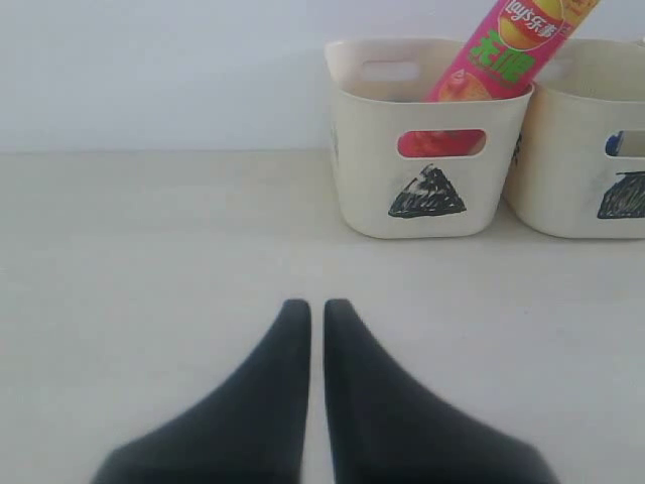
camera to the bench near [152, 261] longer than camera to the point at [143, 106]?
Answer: nope
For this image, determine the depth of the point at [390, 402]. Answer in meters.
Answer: about 0.069 meters
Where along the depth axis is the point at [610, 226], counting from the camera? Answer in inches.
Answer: about 18.9 inches
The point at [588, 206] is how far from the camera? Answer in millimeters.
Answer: about 467 millimeters
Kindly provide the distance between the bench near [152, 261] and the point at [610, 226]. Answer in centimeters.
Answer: about 43.4 centimeters
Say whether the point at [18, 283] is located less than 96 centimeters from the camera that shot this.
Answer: yep
